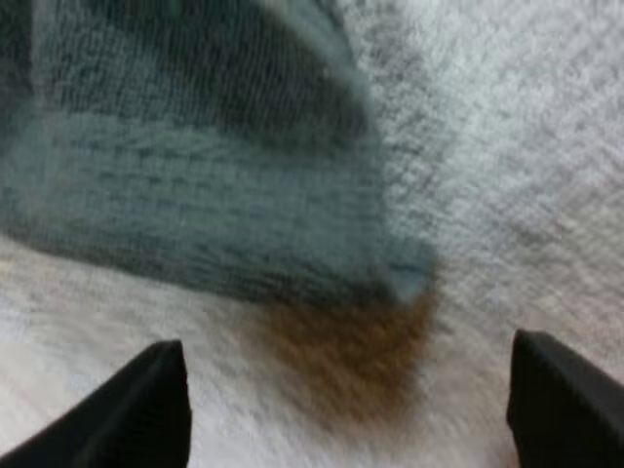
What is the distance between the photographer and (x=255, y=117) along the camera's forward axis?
0.151 m

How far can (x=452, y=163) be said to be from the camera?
134 mm

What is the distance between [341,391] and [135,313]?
64 mm

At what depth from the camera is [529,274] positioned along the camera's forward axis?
0.436ft

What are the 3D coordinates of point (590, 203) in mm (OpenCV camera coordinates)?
(57, -8, 127)

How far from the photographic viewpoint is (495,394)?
140 mm

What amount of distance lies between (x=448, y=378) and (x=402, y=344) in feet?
0.044

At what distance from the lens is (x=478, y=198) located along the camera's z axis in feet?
0.439

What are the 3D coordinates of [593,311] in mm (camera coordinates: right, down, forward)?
(59, 15, 130)

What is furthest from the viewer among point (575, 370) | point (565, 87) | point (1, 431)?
point (1, 431)

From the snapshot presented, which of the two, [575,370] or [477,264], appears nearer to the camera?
[575,370]

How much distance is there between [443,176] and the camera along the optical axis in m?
0.135

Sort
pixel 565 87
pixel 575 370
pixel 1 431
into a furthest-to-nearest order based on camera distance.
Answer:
pixel 1 431, pixel 565 87, pixel 575 370

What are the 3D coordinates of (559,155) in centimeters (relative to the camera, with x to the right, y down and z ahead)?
(5.1, -1.9, 12.7)

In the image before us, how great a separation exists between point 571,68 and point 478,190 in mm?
31

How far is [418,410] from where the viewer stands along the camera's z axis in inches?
5.76

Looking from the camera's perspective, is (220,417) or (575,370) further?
(220,417)

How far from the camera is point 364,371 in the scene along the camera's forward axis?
15.0 centimetres

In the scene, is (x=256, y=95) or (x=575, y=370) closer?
(x=575, y=370)

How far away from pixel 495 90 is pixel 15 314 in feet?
0.506

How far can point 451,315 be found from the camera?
5.52 inches

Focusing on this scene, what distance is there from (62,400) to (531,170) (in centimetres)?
15.1

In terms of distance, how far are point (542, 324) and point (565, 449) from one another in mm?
52
